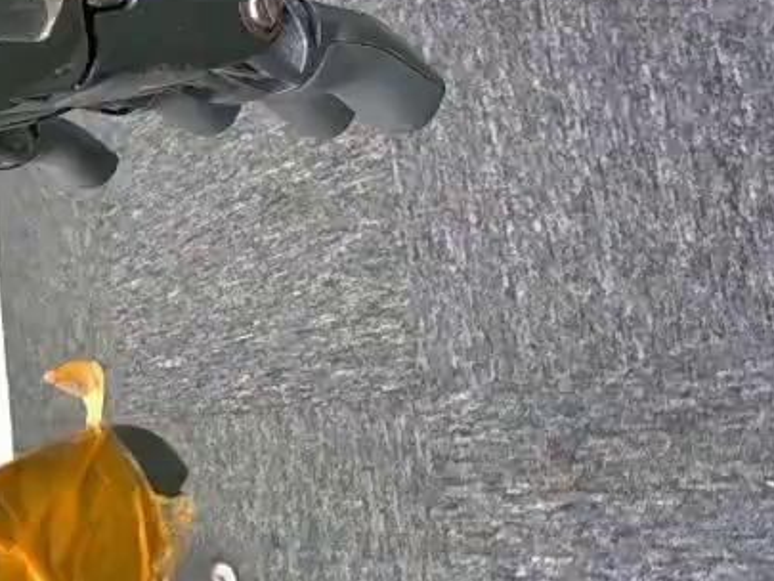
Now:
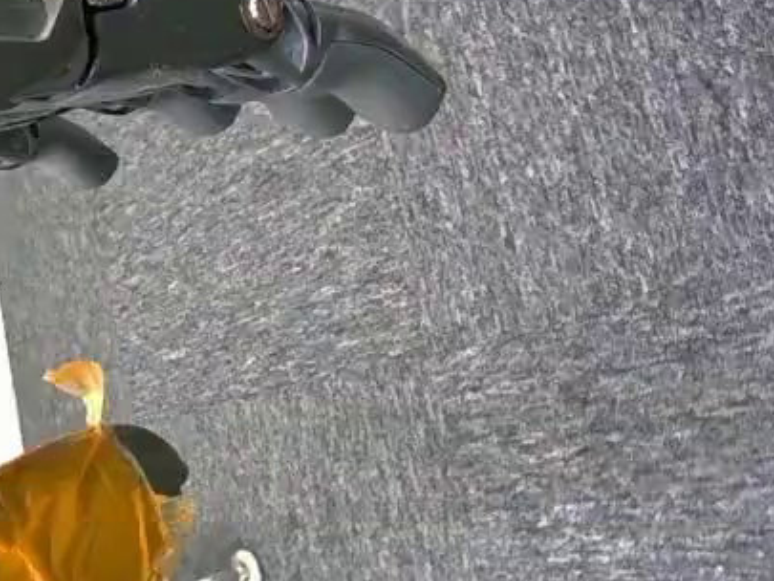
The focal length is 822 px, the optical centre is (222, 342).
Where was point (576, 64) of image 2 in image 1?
[592, 124]
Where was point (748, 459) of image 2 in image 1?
[727, 535]
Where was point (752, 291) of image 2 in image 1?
[745, 370]
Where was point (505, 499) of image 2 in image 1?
[485, 545]
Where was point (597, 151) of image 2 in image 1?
[605, 214]
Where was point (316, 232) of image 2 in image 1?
[320, 259]
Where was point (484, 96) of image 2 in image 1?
[498, 144]
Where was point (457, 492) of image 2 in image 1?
[439, 532]
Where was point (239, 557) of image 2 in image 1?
[219, 571]
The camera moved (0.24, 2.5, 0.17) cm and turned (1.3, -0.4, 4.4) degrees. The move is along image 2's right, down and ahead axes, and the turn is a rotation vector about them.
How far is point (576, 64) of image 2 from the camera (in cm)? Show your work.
Match in image 1: (592, 124)
Lens distortion: small
Without the rotation = (592, 124) rotated by (-1.3, 0.4, -4.4) degrees = (580, 115)
Parallax in y = 115 - 64 = 51 px
Pixels from centre = 115 - 342 = -227 px
Depth = (focal length * move down - pixels from centre * move ahead) / parallax = (822 * 2.5 - (-227) * 0.17) / 51 = (2055 - (-38.59)) / 51 = 2093.59 / 51 = 41.1 cm
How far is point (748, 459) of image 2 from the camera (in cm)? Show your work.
Match in image 1: (727, 535)
Lens distortion: small
Without the rotation = (727, 535) rotated by (-1.3, 0.4, -4.4) degrees = (752, 516)
Parallax in y = 516 - 459 = 57 px
Pixels from centre = 516 - 342 = 174 px
Depth = (focal length * move down - pixels from centre * move ahead) / parallax = (822 * 2.5 - 174 * 0.17) / 57 = (2055 - 29.58) / 57 = 2025.42 / 57 = 35.5 cm
